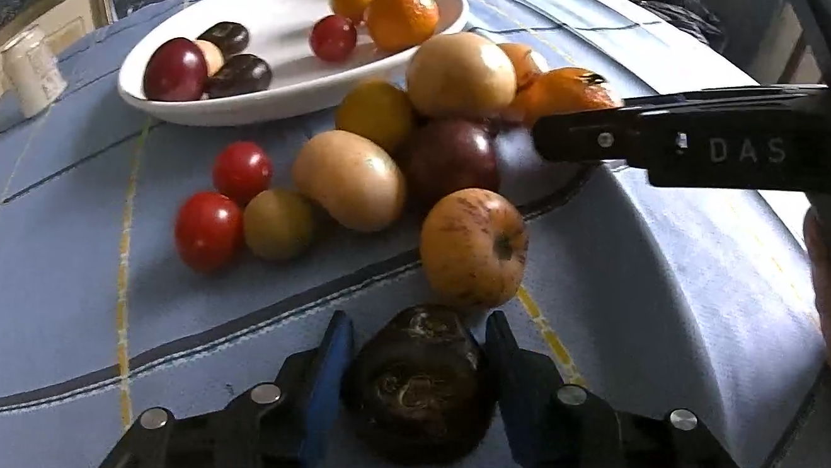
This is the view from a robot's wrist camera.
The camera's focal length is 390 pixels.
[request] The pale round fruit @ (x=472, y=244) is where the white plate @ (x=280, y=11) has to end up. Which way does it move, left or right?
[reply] right
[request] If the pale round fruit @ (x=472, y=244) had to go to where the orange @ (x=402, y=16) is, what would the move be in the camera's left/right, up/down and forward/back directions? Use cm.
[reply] 3 to the left; 13 up; 9 forward
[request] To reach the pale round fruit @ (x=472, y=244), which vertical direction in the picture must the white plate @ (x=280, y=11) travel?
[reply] down
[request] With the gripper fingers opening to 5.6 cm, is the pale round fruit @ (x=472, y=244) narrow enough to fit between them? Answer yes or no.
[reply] yes
